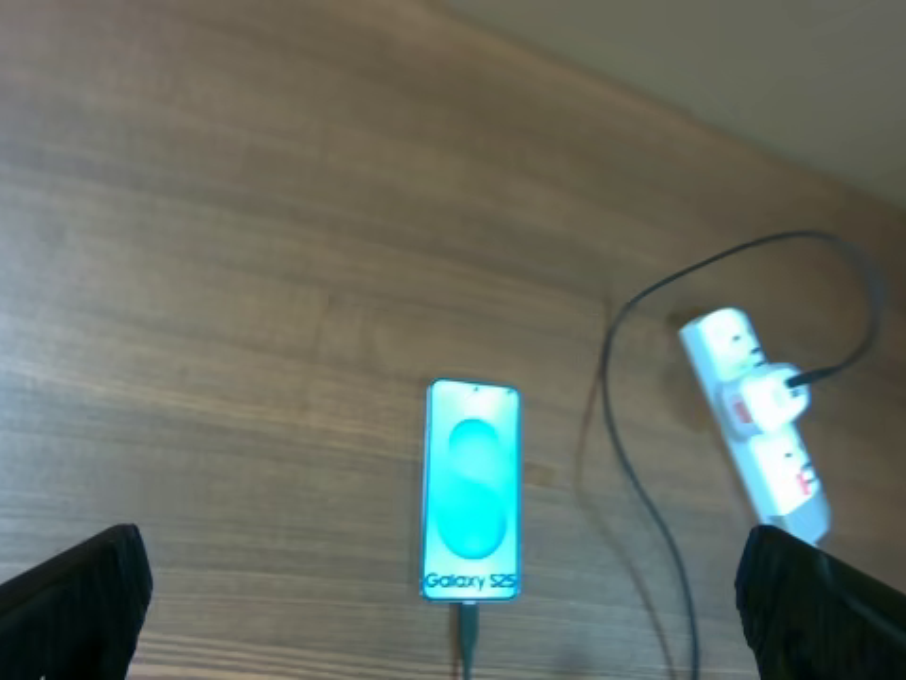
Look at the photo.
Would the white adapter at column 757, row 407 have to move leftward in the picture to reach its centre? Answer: Yes
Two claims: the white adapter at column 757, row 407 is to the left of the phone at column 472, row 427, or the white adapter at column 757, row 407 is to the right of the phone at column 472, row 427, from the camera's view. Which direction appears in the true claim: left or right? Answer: Right
